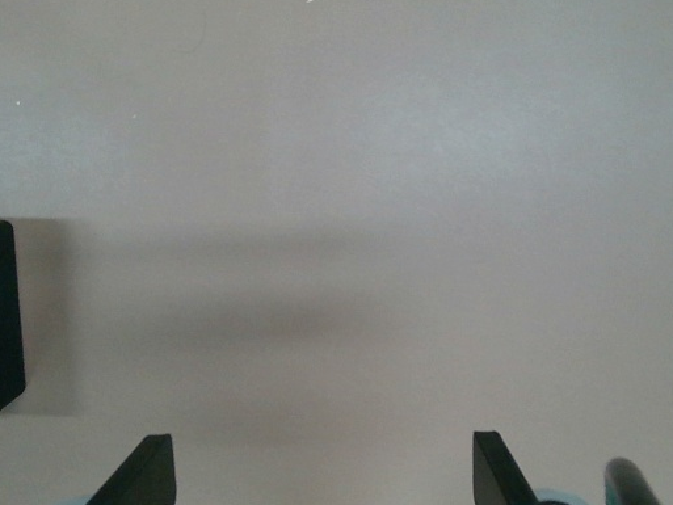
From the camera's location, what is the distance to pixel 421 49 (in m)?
0.558

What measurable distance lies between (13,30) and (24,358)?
394mm

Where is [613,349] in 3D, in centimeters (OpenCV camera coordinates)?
(33.1, 11.6, 58.9)

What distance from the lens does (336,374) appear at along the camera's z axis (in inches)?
24.52

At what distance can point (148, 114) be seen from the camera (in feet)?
1.953

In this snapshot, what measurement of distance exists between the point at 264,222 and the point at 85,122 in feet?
0.782

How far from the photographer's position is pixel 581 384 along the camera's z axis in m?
0.599

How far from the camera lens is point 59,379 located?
656mm

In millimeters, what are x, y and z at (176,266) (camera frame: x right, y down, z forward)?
(-193, 17, 620)

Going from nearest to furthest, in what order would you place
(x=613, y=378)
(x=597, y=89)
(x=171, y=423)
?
(x=597, y=89)
(x=613, y=378)
(x=171, y=423)

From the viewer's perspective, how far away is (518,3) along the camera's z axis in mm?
543

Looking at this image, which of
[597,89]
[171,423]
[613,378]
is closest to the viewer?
[597,89]

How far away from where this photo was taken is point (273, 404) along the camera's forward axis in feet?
2.086

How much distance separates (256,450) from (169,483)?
534 millimetres

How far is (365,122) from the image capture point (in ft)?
1.888

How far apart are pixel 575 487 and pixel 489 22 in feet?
1.859

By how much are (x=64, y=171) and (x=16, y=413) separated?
0.324 m

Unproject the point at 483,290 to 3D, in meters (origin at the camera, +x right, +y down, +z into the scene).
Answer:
(0.173, 0.045, 0.592)

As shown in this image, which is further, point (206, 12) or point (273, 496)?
point (273, 496)

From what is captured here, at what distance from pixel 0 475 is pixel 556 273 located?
0.760m

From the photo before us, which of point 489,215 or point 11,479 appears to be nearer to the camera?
point 489,215

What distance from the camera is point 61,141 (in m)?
0.609

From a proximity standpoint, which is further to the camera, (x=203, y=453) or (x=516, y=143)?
(x=203, y=453)
